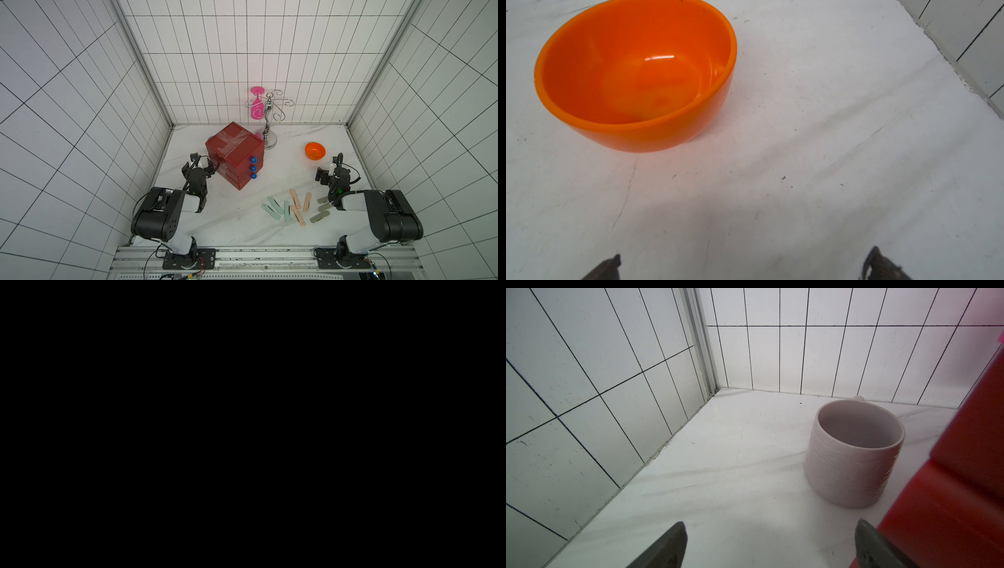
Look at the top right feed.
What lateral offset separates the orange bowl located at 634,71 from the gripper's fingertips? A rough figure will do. 8 centimetres left
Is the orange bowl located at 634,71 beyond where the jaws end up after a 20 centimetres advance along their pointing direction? no
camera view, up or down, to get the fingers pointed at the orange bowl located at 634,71 up
